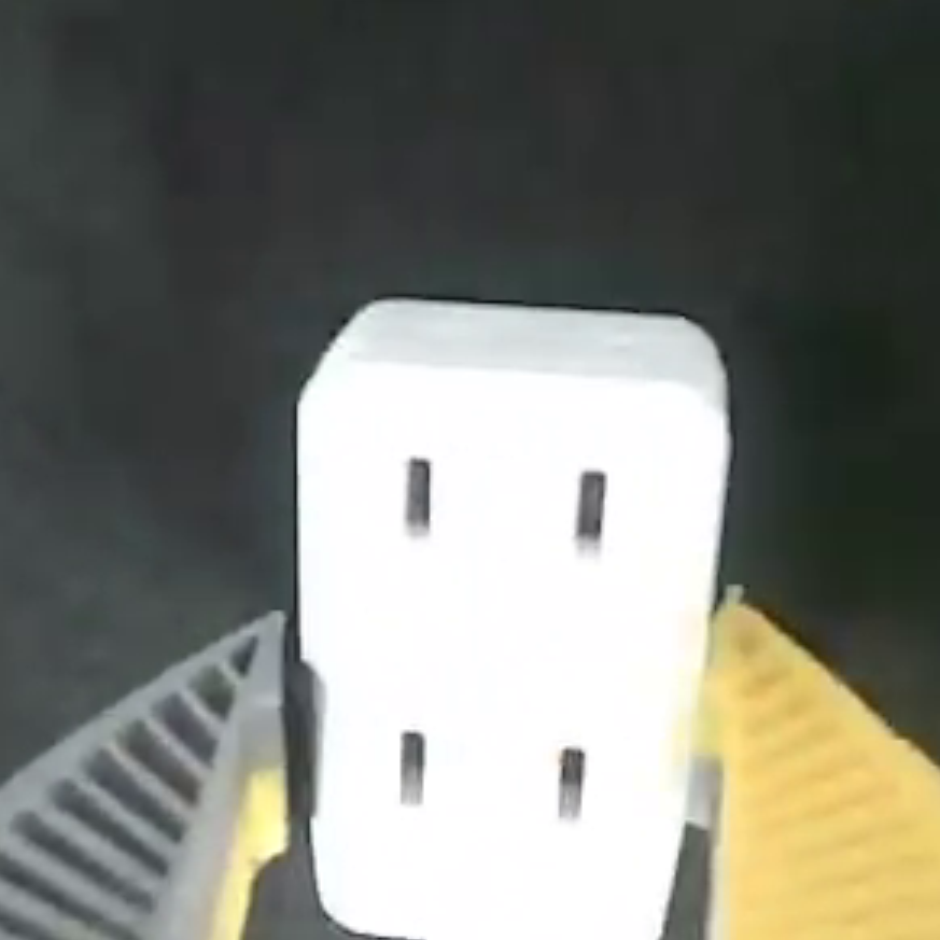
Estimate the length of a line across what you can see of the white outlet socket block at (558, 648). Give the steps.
Physical size ≈ 3.0 cm
Opposite edges: (301, 631), (704, 659)
Size in the image = √((704 − 301)² + (659 − 631)²) = 404 px
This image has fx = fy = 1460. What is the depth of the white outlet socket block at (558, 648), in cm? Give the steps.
Distance = focal length × physical size / size in the image = 1460 × 3.0 / 404 = 10.8 cm
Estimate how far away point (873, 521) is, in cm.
12.1
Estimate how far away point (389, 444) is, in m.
0.103
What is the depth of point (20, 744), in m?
0.139
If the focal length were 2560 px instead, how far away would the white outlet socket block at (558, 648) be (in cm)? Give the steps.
Distance = focal length × physical size / size in the image = 2560 × 3.0 / 404 = 19.0 cm
